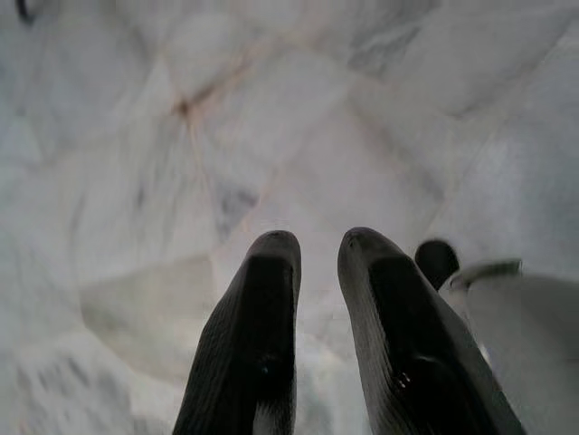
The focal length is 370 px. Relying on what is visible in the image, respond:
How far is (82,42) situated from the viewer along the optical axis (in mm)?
889

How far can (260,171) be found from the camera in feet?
2.385

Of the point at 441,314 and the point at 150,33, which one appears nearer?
the point at 441,314

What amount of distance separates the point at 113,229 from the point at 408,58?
28.31 inches

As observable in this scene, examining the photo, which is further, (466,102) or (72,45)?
(72,45)

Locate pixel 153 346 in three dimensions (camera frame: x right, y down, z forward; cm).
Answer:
(-30.5, 28.4, 80.8)

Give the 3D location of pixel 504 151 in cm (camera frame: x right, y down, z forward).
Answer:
(34.9, -10.8, 60.4)

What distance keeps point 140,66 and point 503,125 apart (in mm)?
763

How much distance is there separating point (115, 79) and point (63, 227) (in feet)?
1.227

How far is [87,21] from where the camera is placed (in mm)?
889

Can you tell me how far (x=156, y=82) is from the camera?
2.725 feet

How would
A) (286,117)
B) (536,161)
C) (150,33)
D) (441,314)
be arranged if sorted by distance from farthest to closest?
(150,33), (286,117), (536,161), (441,314)

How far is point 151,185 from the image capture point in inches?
32.12

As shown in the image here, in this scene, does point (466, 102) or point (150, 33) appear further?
point (150, 33)

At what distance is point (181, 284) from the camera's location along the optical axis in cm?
78.4

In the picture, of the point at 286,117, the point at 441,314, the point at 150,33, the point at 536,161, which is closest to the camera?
the point at 441,314

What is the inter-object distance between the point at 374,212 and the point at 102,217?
0.620m

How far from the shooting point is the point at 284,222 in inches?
27.76

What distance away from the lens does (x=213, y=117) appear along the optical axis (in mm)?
776

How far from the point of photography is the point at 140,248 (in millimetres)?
821

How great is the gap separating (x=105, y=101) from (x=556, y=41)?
91.1cm

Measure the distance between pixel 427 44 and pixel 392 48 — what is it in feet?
0.199

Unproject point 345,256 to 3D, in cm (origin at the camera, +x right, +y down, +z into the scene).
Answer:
(1.3, 1.0, 9.4)
